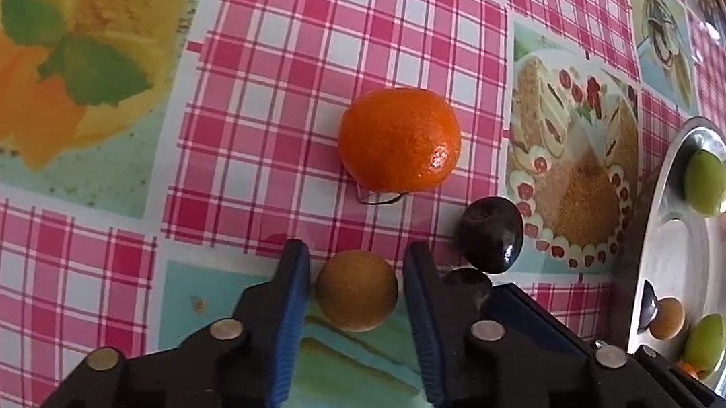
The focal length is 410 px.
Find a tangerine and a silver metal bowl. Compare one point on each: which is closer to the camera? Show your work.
Tangerine: pixel (399, 138), depth ~ 11.2 cm
Silver metal bowl: pixel (690, 257), depth ~ 22.5 cm
Compare the depths: 11.2 < 22.5
Answer: tangerine
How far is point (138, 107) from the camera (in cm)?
11.5
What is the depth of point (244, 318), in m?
0.09
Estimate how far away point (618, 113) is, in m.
0.20
